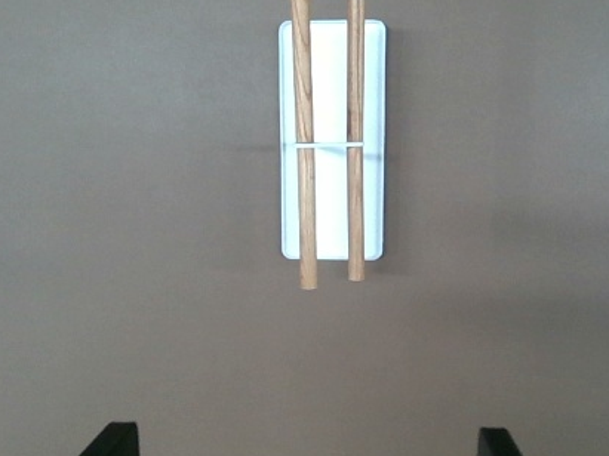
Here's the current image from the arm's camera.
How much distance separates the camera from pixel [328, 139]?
Pixel [328, 139] sits about 520 mm away.
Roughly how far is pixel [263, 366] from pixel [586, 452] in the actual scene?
Estimated: 374 mm.
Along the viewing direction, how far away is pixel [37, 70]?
613 mm from the camera.
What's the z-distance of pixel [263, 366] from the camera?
Maybe 636 mm.
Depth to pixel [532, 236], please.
The depth is 586 mm.
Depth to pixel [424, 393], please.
Roughly 621 mm.
